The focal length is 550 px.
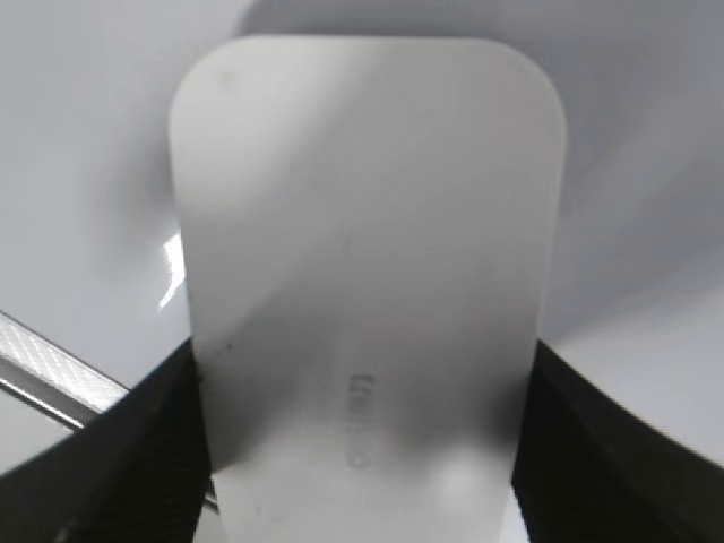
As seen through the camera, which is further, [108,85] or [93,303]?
[93,303]

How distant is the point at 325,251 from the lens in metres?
0.099

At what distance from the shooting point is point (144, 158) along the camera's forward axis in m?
0.134

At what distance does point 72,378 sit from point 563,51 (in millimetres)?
160

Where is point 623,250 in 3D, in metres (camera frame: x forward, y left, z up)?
(0.131, -0.061, 0.000)

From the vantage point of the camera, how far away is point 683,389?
14.8 cm

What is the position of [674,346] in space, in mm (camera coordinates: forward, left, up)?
(141, -78, -24)

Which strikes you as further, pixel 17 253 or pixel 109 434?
pixel 17 253

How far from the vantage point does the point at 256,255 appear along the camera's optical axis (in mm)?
99

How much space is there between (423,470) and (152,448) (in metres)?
0.058

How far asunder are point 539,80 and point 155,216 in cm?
9.8

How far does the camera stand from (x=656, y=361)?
0.473 feet

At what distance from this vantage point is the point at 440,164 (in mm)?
92

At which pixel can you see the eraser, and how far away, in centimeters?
(363,259), 9.9 centimeters

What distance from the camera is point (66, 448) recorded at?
0.077 metres

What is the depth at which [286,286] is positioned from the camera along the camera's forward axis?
0.333 ft

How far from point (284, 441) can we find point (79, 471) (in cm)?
4.8

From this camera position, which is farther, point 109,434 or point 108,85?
point 108,85
